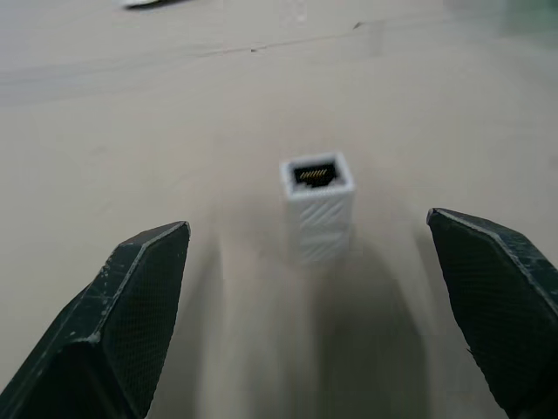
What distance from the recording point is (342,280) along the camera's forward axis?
10.9 cm

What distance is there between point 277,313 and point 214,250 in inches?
1.31

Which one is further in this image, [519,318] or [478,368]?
[478,368]

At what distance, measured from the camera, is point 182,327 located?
103 mm

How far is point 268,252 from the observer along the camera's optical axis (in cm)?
11.9

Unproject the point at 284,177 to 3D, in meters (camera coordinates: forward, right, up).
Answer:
(0.106, 0.002, 0.010)

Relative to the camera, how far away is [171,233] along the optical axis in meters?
0.087

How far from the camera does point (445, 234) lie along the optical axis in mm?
89

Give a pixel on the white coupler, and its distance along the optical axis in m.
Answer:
(317, 207), 0.101 m

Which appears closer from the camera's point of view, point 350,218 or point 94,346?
point 94,346

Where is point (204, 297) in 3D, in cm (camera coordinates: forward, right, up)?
(10.9, -2.4, -2.8)

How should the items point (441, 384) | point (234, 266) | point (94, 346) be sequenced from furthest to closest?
point (234, 266) > point (441, 384) > point (94, 346)

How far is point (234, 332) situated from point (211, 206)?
54mm

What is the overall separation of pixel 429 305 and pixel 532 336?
0.041 meters

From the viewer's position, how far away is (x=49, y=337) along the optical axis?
5.7 cm

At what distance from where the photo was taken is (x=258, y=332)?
10.0 centimetres

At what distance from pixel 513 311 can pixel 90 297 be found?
78 millimetres

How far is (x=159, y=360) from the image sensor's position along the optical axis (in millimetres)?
74
